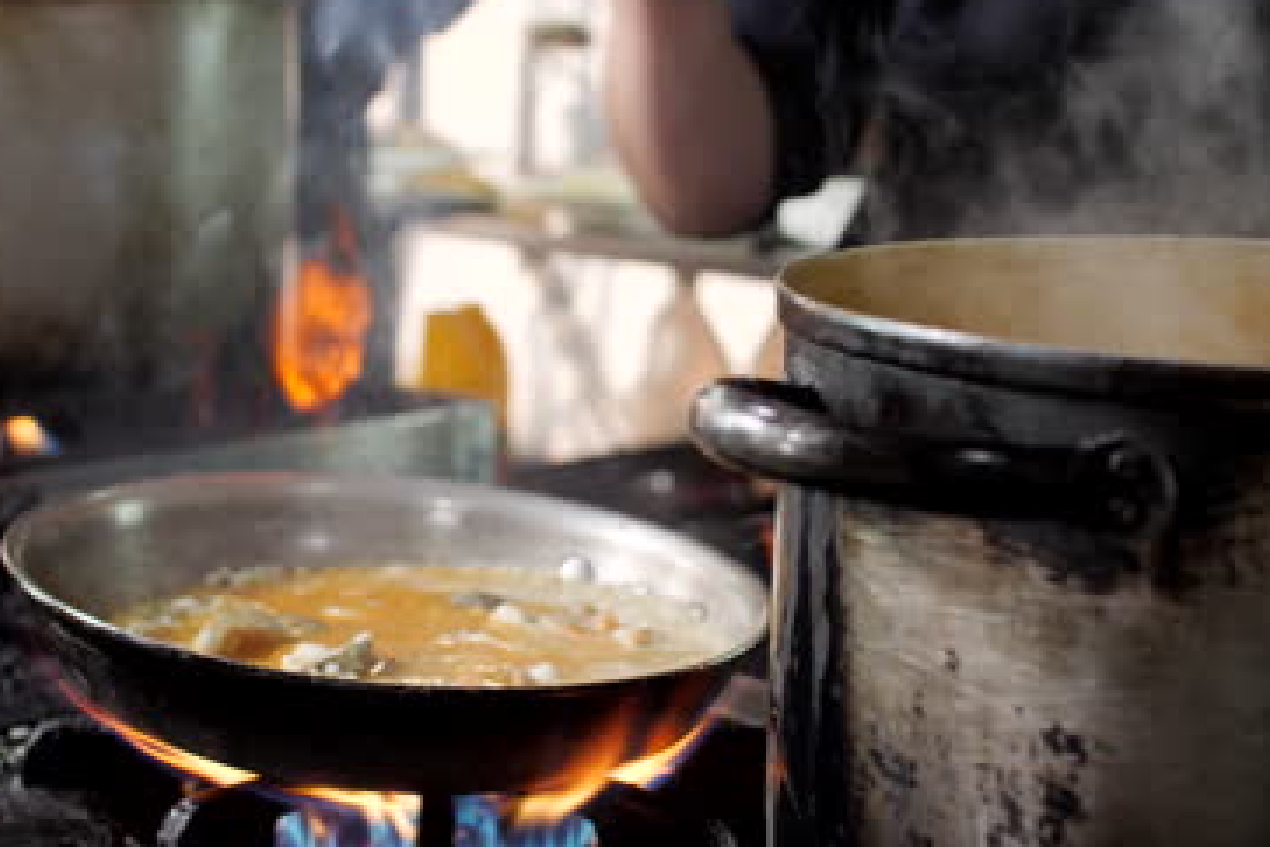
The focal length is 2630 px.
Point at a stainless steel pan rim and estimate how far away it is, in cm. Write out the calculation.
Pixel: (337, 488)
Endpoints: (1, 544), (764, 614)
Apparent size = √((764 − 1)² + (614 − 544)²) = 766 px
Real size ≈ 29.1 cm
Distance = focal length × real size / apparent size = 2630 × 29.1 / 766 = 99.9 cm
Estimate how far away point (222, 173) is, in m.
1.391
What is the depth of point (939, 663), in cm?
68.1
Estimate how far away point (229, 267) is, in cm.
141.5
